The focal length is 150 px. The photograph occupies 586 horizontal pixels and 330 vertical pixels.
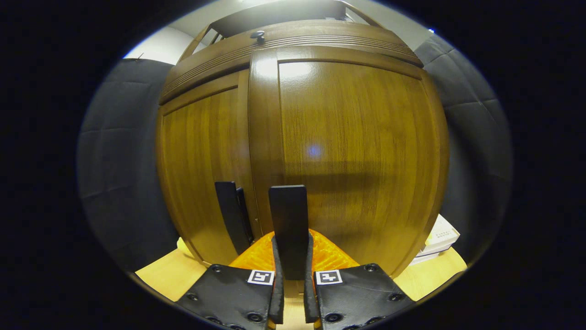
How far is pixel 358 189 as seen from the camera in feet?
0.527

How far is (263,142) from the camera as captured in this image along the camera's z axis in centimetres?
16.6

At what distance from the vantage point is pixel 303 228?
11.6 cm

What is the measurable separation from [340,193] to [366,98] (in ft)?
0.434

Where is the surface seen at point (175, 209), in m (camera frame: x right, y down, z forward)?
(-0.273, 0.106, 0.243)

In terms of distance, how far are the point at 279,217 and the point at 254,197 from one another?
7.8cm

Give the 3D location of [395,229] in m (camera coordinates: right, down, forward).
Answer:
(0.150, 0.103, 0.162)

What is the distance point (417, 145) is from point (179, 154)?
382 mm

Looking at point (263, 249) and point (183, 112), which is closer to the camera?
point (263, 249)

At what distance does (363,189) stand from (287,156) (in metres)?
0.101

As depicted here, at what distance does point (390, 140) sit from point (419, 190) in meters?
0.094

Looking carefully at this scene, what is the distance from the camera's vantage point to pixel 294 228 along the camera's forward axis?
0.378ft

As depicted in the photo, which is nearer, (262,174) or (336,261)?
(336,261)

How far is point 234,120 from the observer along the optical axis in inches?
7.18

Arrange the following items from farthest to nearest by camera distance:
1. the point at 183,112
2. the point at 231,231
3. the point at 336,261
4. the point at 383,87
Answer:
the point at 183,112 > the point at 231,231 > the point at 383,87 > the point at 336,261

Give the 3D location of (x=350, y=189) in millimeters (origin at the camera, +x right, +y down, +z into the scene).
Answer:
(67, 27, 162)

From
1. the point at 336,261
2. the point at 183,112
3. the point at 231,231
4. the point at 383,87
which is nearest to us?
the point at 336,261

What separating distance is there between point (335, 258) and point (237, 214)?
130 mm

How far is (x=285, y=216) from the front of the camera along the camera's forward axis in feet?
0.383

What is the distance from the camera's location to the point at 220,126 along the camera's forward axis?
189mm

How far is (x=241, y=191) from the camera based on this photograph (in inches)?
7.16

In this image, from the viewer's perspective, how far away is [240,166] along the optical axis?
187 millimetres

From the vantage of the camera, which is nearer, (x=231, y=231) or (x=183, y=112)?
(x=231, y=231)
